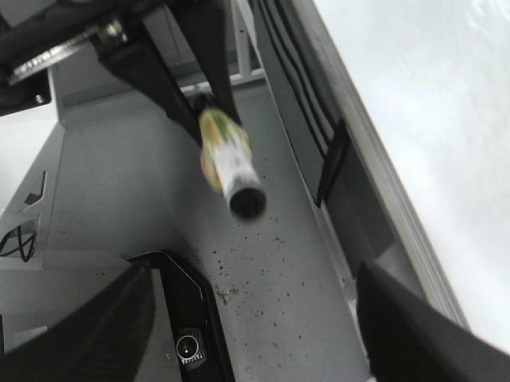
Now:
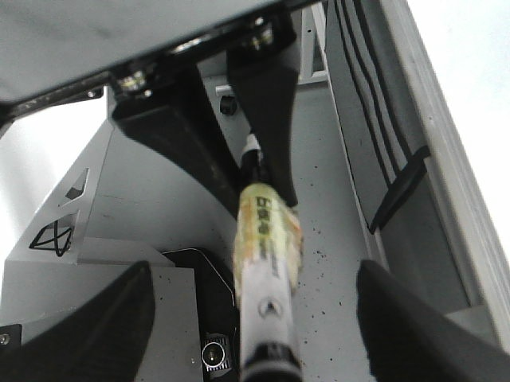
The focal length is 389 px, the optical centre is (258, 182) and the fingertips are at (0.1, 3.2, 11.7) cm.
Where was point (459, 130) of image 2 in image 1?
[358, 90]
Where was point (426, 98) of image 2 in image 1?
[332, 68]
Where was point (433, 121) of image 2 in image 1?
[339, 86]
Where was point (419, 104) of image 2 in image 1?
[328, 74]
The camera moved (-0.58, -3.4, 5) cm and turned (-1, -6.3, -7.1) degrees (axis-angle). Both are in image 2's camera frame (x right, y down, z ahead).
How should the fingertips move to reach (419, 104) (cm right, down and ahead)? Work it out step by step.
In image 1: (328, 74)
Lens distortion: small
Without the rotation = (328, 74) rotated by (1, 6.3, 7.1) degrees = (387, 76)
Disparity in x = 387 - 419 = -32 px
Pixels from centre = 387 - 258 = 129 px
Depth = (focal length · move right - pixels from centre · move ahead) / disparity = (389 · (-0.58) - 129 · 5) / (-32) = (-225.62 - 645) / (-32) = -870.62 / (-32) = 27.2 cm
Right of the camera = (x - centre x) · depth / focal length = (419 - 258) · 27.2 / 389 = 11.3 cm
Down from the camera = (y - centre y) · depth / focal length = (104 - 182) · 27.2 / 389 = -5.5 cm
From the fingertips = (right, down, depth) - fingertips = (11.3, -5.5, 27.2) - (0.1, 3.2, 11.7) = (11.2, -8.7, 15.5) cm
Between the fingers? no
